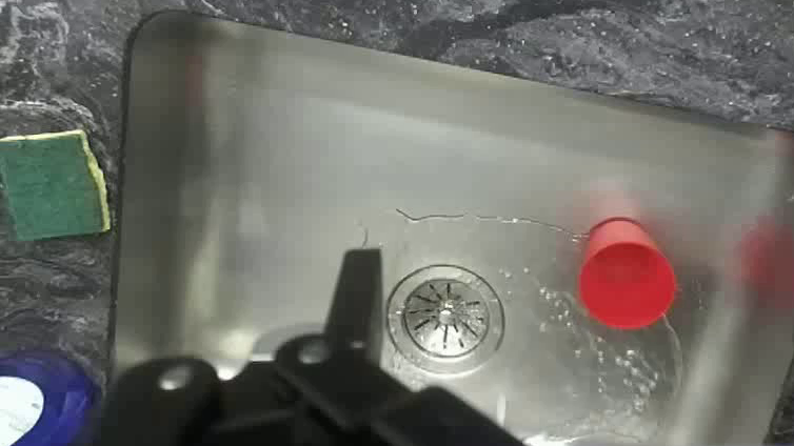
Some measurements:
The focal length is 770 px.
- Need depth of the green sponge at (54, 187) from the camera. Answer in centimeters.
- Approximately 57.9 centimeters.
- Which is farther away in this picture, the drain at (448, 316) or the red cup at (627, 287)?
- The drain is further.
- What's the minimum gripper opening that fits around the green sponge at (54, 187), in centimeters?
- Somewhere near 8.2 centimeters.
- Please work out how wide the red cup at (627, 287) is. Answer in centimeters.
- It's about 7.9 centimeters across.
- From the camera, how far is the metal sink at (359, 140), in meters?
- Roughly 0.701 meters.
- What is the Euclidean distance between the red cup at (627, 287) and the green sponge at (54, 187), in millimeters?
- Around 452 millimeters.
